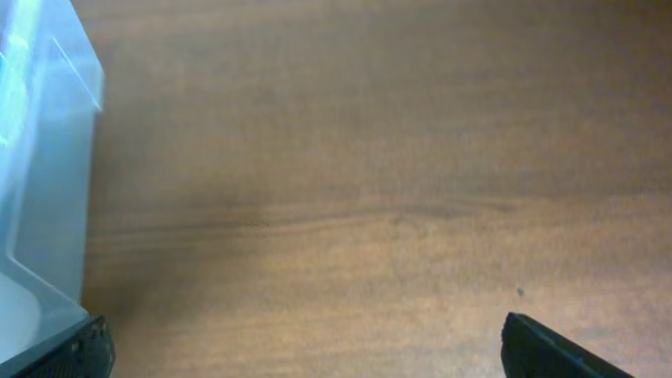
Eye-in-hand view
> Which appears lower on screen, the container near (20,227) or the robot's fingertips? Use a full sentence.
The robot's fingertips are lower in the 2D image.
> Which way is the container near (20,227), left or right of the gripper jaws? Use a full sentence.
To grasp the container near (20,227), the jaws have to slide left.
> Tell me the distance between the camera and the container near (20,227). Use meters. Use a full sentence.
The scene depth at the container near (20,227) is 0.236 m.
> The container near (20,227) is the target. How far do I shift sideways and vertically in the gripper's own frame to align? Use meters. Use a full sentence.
In gripper coordinates, pointing the fingers straight at the container near (20,227) calls for a shift of 0.171 m left and 0.045 m down.
